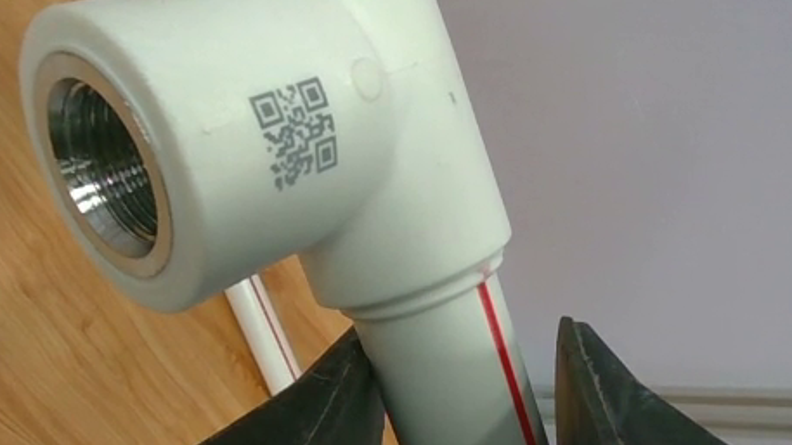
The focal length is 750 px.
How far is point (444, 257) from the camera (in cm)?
11.0
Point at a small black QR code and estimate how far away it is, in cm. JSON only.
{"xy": [292, 109], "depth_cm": 8.8}
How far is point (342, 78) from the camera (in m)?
0.093
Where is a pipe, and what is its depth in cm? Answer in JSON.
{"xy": [260, 335], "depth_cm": 52.5}
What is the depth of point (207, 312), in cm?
51.3
